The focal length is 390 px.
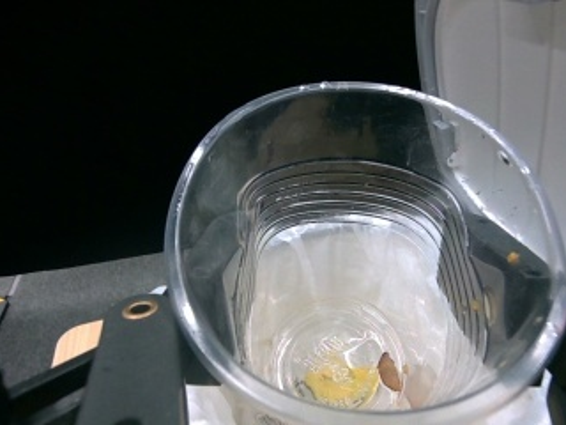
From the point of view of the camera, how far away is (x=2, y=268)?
4.261ft

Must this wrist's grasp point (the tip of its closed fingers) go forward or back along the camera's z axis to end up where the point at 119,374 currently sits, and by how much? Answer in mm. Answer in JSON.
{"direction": "back", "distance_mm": 52}

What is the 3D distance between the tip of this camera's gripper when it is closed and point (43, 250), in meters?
1.41

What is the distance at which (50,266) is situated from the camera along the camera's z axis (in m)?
1.33

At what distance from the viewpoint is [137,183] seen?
1.20m

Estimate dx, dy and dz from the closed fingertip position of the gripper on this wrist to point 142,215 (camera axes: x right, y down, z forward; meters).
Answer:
(-0.465, 0.002, 1.160)

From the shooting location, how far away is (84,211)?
122.6 cm

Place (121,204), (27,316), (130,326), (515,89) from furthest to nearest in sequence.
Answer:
(27,316)
(121,204)
(515,89)
(130,326)

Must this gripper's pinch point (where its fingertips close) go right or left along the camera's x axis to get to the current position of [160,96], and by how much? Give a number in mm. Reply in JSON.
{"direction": "left", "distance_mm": 342}

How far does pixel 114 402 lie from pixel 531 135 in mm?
213

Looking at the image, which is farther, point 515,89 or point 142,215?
point 142,215

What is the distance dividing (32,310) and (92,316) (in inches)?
8.56

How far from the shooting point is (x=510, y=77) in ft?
0.63

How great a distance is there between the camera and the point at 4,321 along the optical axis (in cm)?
134.7

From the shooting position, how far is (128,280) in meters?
1.46

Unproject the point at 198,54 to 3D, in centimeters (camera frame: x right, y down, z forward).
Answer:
(-21.2, -40.5, 100.0)

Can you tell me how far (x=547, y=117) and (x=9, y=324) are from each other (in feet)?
5.24

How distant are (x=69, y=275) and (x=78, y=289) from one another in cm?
9.5

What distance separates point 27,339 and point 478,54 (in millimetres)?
1493

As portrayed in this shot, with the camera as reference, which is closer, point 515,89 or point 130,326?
point 130,326

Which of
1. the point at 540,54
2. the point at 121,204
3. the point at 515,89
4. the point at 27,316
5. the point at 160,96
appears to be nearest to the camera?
the point at 540,54

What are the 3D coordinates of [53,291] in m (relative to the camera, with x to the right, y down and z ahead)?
(-0.819, 0.283, 1.446)

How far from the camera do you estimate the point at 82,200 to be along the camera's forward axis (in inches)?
47.35

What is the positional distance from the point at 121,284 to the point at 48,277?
0.955 feet

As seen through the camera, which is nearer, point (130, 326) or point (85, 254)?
point (130, 326)

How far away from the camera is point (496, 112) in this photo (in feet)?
0.69

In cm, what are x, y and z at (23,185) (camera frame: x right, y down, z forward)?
(-72.7, -7.8, 114.0)
